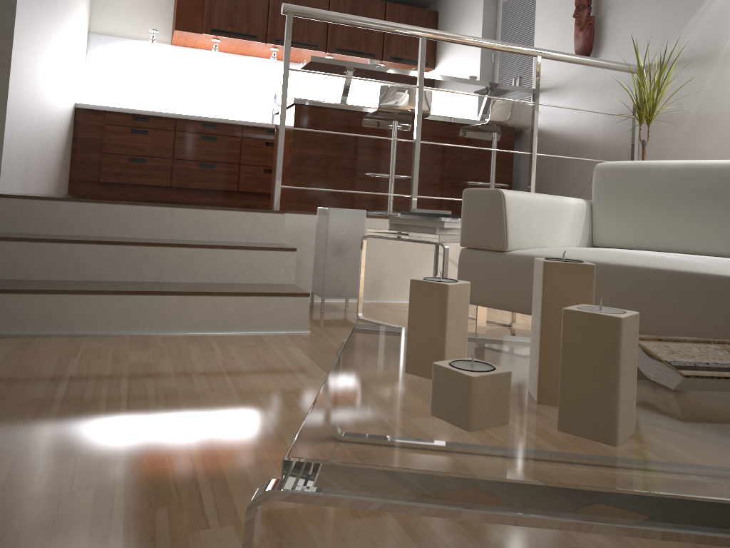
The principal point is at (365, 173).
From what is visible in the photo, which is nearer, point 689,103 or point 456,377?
point 456,377

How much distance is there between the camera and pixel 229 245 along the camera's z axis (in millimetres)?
2529

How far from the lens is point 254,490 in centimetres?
105

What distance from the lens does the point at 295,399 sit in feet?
5.11

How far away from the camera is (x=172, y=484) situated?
106 cm

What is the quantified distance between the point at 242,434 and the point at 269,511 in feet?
1.10

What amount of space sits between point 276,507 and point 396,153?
3.37 metres

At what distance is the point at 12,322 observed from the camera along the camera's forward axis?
203cm

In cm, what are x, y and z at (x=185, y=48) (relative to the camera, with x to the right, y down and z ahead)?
(-186, -130, 647)

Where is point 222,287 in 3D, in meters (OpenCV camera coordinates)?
(-0.55, 0.43, 2.39)

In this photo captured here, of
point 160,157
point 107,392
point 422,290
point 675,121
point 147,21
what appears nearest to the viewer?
point 422,290

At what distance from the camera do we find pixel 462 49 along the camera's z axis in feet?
20.4

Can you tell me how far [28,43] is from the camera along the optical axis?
122 inches

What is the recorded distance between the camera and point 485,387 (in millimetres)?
690

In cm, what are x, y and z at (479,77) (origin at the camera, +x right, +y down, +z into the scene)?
(108, -91, 587)

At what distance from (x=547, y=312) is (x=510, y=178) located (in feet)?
14.4

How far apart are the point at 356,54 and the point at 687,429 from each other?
5934mm

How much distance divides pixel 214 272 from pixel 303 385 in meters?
0.95

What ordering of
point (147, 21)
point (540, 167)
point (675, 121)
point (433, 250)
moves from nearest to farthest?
1. point (433, 250)
2. point (675, 121)
3. point (540, 167)
4. point (147, 21)

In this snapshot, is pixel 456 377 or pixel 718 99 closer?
pixel 456 377

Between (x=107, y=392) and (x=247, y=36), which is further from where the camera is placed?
(x=247, y=36)

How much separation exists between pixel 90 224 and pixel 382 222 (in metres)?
1.42

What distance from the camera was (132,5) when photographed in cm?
632
